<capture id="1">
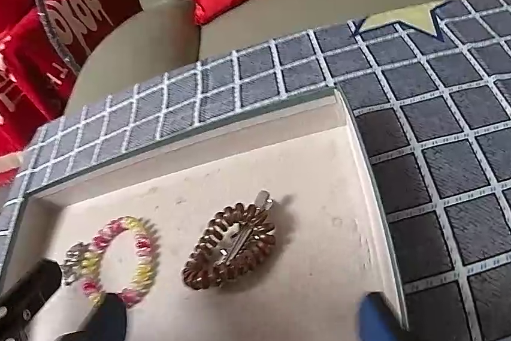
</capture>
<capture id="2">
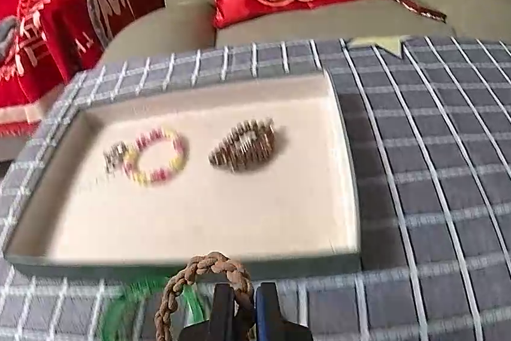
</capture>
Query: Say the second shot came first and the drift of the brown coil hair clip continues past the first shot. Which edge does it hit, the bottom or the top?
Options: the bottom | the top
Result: the bottom
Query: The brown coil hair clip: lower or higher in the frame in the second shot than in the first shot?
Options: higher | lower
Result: higher
